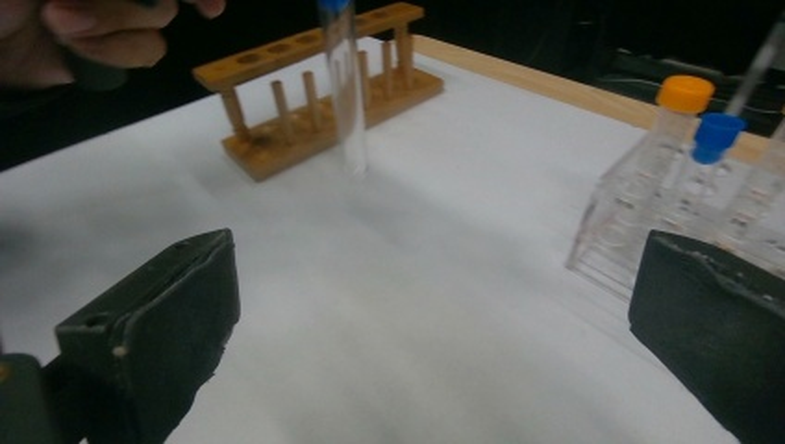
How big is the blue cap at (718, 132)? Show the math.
True size ≈ 2.2 cm
Edges: (706, 163), (726, 116)
Apparent size = √((726 - 706)² + (163 - 116)²) = 51 px
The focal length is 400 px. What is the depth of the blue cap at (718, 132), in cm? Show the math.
Depth = focal length × true size / apparent size = 400 × 2.2 / 51 = 17.3 cm
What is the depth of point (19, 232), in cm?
32.5
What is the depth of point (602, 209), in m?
0.23
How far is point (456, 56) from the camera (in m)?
0.59
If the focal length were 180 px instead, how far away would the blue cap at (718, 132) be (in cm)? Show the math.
Depth = focal length × true size / apparent size = 180 × 2.2 / 51 = 7.8 cm
